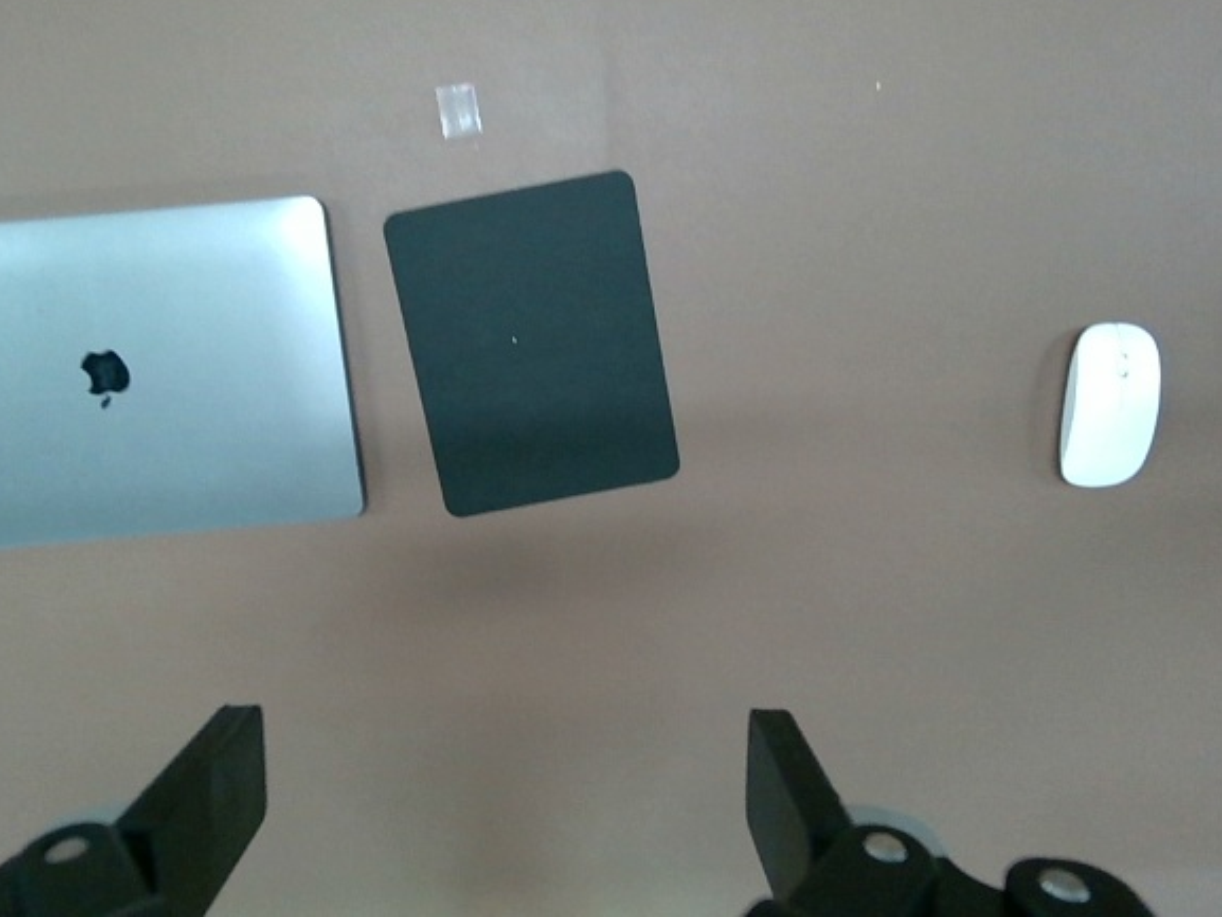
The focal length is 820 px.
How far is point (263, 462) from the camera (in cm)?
54.6
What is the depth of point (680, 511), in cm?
57.1
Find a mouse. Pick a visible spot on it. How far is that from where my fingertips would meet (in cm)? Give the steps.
Where the fingertips would meet: at (507, 728), depth ~ 16.4 cm
Mouse: at (1110, 414), depth ~ 54.3 cm
Forward = object depth - fingertip depth = 54.3 - 16.4 = 37.9 cm
Right of the fingertips ~ 37.8 cm
Down from the fingertips ~ -6.5 cm
Straight-line distance = sqrt(forward**2 + right**2 + down**2) = sqrt(37.9**2 + 37.8**2 + (-6.5)**2) = 53.9 cm
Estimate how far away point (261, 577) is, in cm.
57.5
